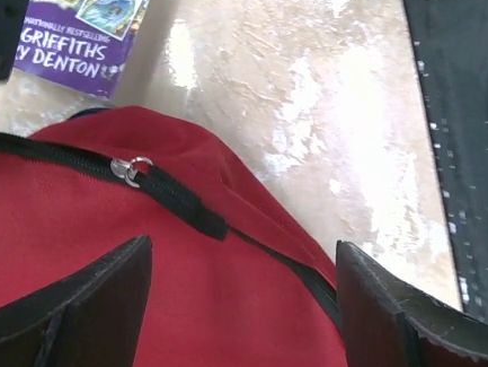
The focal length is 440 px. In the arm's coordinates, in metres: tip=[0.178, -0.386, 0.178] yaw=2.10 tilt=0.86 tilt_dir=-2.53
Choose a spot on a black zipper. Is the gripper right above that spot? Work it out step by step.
Black zipper: at (152, 181)
Where the gripper would land: (260, 227)
Gap right in the picture ≈ -0.041 m
Gap up in the picture ≈ 0.023 m
Picture right, in the arm's axes = (cos(yaw), sin(yaw)) = (cos(2.10), sin(2.10)) = (-0.505, 0.863)
Picture up, in the arm's axes = (-sin(yaw), cos(yaw)) = (-0.863, -0.505)
Move = gap right * picture right + gap up * picture up = -0.041 * (-0.505, 0.863) + 0.023 * (-0.863, -0.505) = (0.001, -0.047) m
Goal = tip + move = (0.178, -0.386) + (0.001, -0.047) = (0.179, -0.433) m
Length of the move = sqrt(0.001^2 + (-0.047)^2) = 0.047 m
Lined up (within 0.02 m)? 0.047 >= 0.02, so no
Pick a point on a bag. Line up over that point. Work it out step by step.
Bag: at (240, 364)
Where the gripper would land: (260, 227)
Gap right in the picture ≈ -0.014 m
Gap up in the picture ≈ -0.083 m
Picture right, in the arm's axes = (cos(yaw), sin(yaw)) = (cos(2.10), sin(2.10)) = (-0.505, 0.863)
Picture up, in the arm's axes = (-sin(yaw), cos(yaw)) = (-0.863, -0.505)
Move = gap right * picture right + gap up * picture up = -0.014 * (-0.505, 0.863) + (-0.083) * (-0.863, -0.505) = (0.079, 0.030) m
Goal = tip + move = (0.178, -0.386) + (0.079, 0.030) = (0.257, -0.356) m
Length of the move = sqrt(0.079^2 + 0.030^2) = 0.085 m
Lined up already (within 0.02 m)? 0.085 >= 0.02, so no
